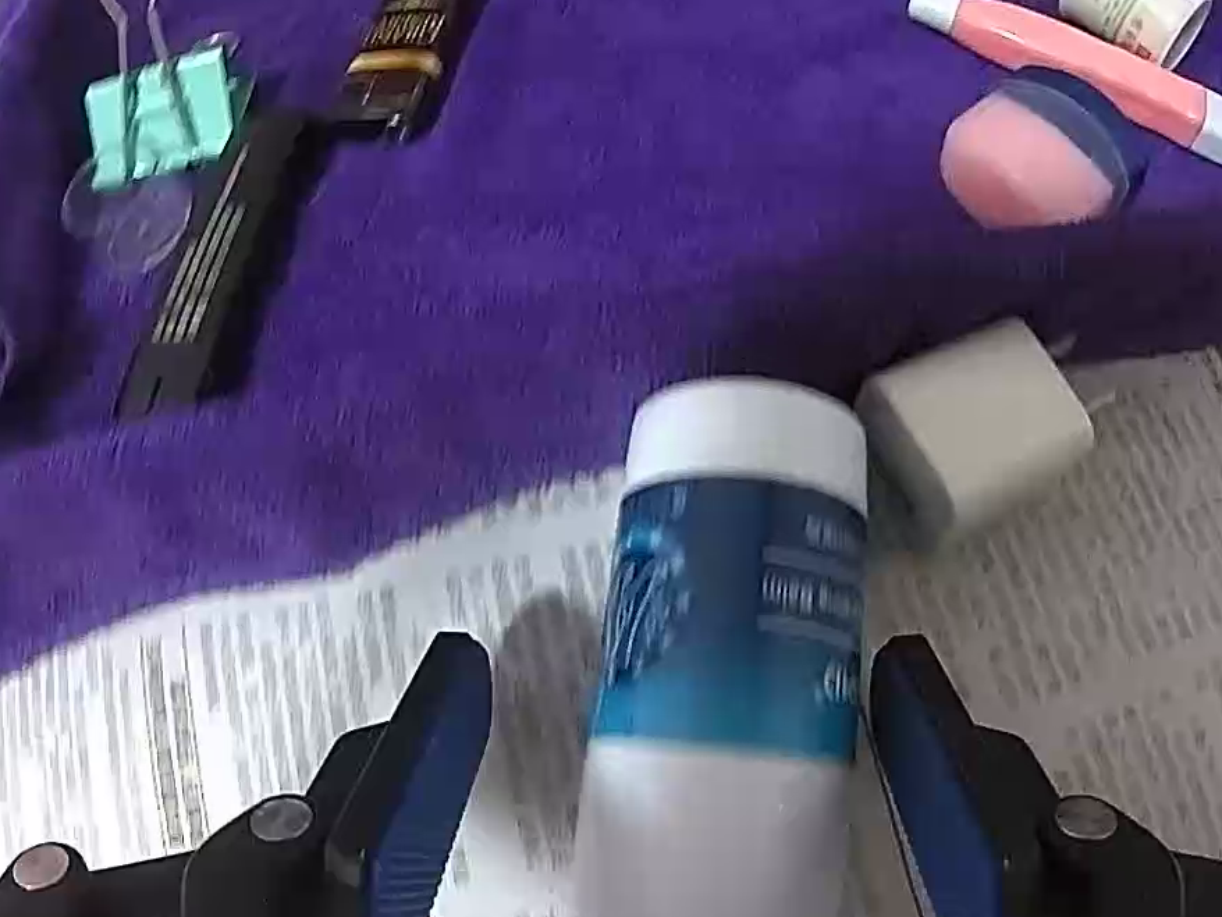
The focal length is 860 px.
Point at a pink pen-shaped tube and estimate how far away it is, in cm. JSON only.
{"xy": [995, 29], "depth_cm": 17.4}
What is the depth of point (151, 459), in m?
0.110
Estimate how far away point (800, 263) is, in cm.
11.8
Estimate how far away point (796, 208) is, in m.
0.162
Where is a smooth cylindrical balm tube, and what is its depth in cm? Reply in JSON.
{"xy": [709, 834], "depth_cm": 9.2}
